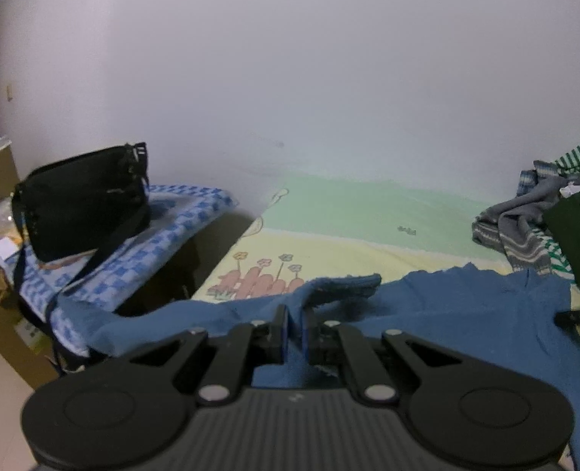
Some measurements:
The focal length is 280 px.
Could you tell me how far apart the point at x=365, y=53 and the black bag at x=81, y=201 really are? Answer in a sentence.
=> The real-world distance between the point at x=365, y=53 and the black bag at x=81, y=201 is approximately 58 cm.
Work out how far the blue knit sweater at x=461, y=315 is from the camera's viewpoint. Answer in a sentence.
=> The blue knit sweater at x=461, y=315 lies at roughly 26 cm from the camera.
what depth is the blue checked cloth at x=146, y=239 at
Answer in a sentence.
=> The distance from the camera to the blue checked cloth at x=146, y=239 is 44 cm.
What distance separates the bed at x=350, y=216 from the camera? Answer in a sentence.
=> The bed at x=350, y=216 lies at roughly 47 cm from the camera.
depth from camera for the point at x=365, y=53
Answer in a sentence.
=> Along the camera's viewing axis, the point at x=365, y=53 is 46 cm out.
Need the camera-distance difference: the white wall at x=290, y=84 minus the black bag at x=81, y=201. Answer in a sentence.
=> From the viewpoint, the white wall at x=290, y=84 is farther than the black bag at x=81, y=201 by approximately 16 cm.
